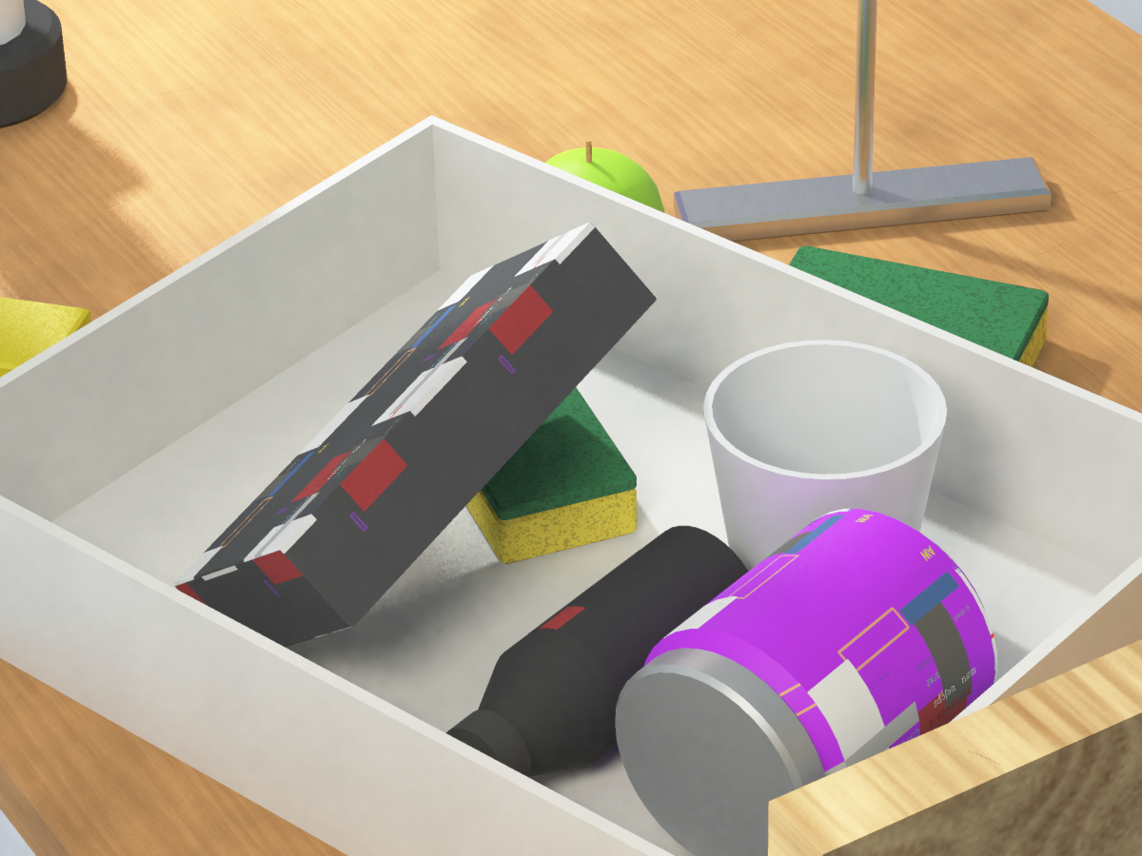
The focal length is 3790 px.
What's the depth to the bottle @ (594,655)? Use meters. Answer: 1.32 m
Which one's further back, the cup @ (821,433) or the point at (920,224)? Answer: the point at (920,224)
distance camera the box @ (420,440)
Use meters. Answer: 1.34 m
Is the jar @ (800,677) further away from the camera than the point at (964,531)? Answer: no
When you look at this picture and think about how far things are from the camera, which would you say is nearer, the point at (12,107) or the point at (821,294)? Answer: the point at (821,294)
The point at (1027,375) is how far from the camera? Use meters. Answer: 1.41 m
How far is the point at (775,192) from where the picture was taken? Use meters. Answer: 1.64 m
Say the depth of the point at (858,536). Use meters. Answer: 1.30 m
